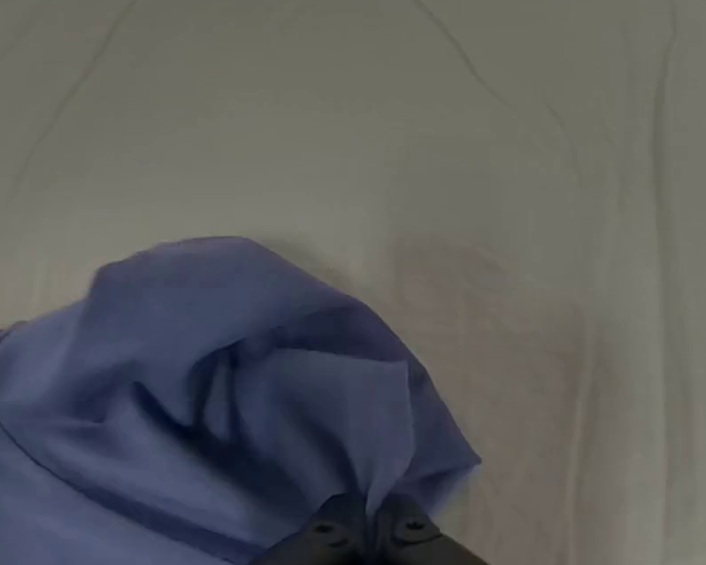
In the real scene, the spot at column 671, row 26 and the spot at column 478, row 551 are separated by 14.7 inches, point to point.
In the real scene, the spot at column 21, row 530 and the spot at column 30, row 95 are separated by 10.7 inches, point to point.
In the real scene, the spot at column 280, row 104 and the spot at column 296, row 335 are separated by 5.7 inches, point to point.
Checking the spot at column 478, row 551 against the spot at column 280, row 104, the farther from the camera turns out to be the spot at column 280, row 104.
From the viewpoint of this photo, the spot at column 296, row 335 is 6.4 inches away.
The camera depth at the spot at column 671, row 26 is 11.6 inches.
From the viewpoint of this photo, the spot at column 30, row 95 is 11.0 inches away.
